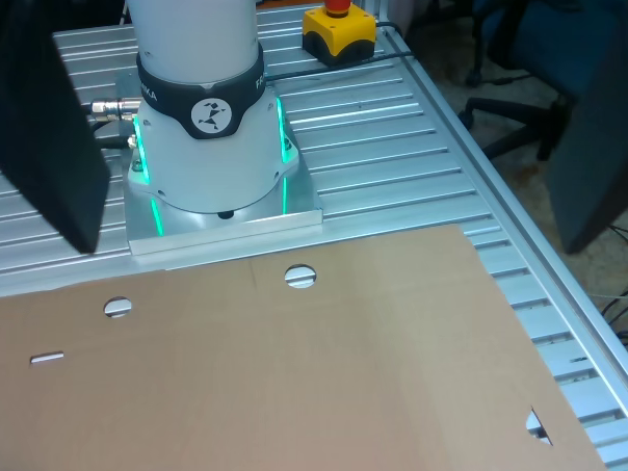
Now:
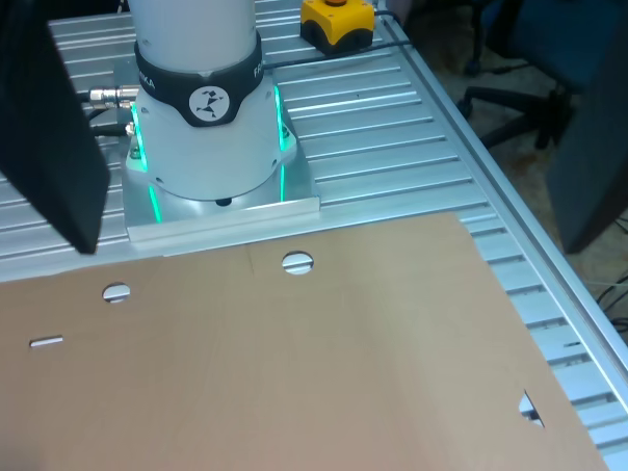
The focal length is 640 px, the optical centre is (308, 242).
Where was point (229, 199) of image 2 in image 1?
[231, 211]
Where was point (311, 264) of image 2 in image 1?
[314, 278]
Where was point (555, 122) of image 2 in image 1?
[557, 132]
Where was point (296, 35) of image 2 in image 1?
[298, 47]
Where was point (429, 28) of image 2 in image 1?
[430, 39]
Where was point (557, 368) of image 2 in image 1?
[564, 384]
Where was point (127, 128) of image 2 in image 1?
[129, 140]
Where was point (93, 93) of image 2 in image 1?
[95, 105]
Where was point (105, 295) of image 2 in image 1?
[106, 310]
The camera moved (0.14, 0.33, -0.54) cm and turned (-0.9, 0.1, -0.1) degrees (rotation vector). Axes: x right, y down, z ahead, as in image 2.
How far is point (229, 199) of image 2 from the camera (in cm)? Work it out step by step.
In image 1: (231, 211)
Lens distortion: small
Corrected for the turn = (231, 211) rotated by (0.9, -0.1, 0.1) degrees = (230, 201)
Shift in y = 201 − 199 = 2 px, too small to triangulate
Depth ≈ 66.1 cm
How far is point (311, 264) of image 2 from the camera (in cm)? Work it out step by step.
In image 1: (314, 278)
Lens distortion: small
Corrected for the turn = (314, 278) rotated by (0.9, -0.1, 0.1) degrees = (313, 268)
Shift in y = 268 − 264 = 4 px, too small to triangulate
Depth ≈ 63.0 cm
